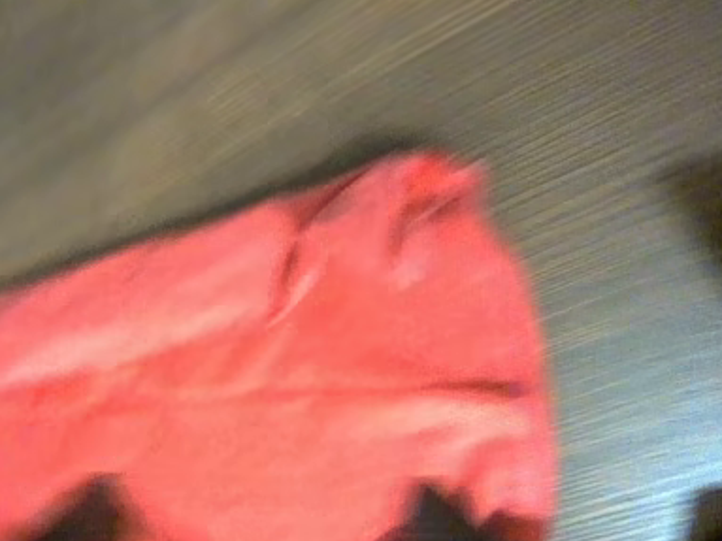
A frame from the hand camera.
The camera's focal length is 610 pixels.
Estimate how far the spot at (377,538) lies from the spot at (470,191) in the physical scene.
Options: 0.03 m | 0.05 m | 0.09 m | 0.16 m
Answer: 0.16 m
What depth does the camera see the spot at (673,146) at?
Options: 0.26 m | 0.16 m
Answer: 0.26 m
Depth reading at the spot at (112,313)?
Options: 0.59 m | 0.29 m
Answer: 0.29 m
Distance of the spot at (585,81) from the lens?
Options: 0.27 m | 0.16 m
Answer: 0.27 m
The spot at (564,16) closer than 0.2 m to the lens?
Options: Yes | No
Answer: No
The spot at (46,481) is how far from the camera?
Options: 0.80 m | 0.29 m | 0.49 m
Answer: 0.29 m
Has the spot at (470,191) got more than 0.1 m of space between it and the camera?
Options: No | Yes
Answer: Yes
